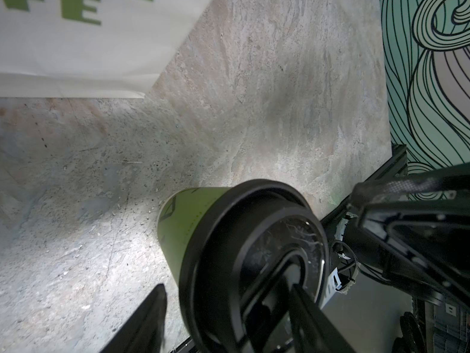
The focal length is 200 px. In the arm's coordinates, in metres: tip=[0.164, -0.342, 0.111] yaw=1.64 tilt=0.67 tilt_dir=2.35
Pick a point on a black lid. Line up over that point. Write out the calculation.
Black lid: at (253, 258)
Where the gripper would land: (221, 295)
Gap right in the picture ≈ 0.007 m
Gap up in the picture ≈ 0.021 m
Picture right, in the arm's axes = (cos(yaw), sin(yaw)) = (cos(1.64), sin(1.64)) = (-0.069, 0.998)
Picture up, in the arm's axes = (-sin(yaw), cos(yaw)) = (-0.998, -0.069)
Move = gap right × picture right + gap up × picture up = 0.007 × (-0.069, 0.998) + 0.021 × (-0.998, -0.069) = (-0.021, 0.006) m
Goal = tip + move = (0.164, -0.342) + (-0.021, 0.006) = (0.143, -0.336) m
Length of the move = √((-0.021)² + 0.006²) = 0.022 m
Lined up before moving (within 0.02 m)? 0.022 ≥ 0.02, so no
